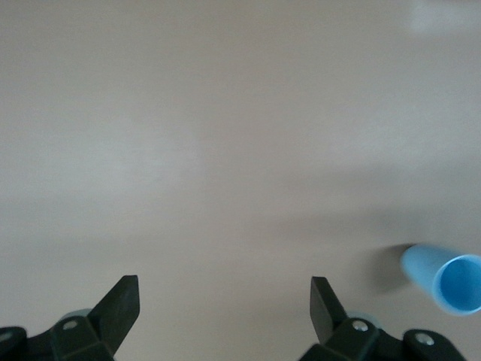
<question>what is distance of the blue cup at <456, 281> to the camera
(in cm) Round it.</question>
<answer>~43 cm</answer>
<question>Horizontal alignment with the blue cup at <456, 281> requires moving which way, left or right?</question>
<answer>Right</answer>
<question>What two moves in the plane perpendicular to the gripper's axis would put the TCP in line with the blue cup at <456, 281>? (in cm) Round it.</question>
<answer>Right 33 cm / down 11 cm</answer>
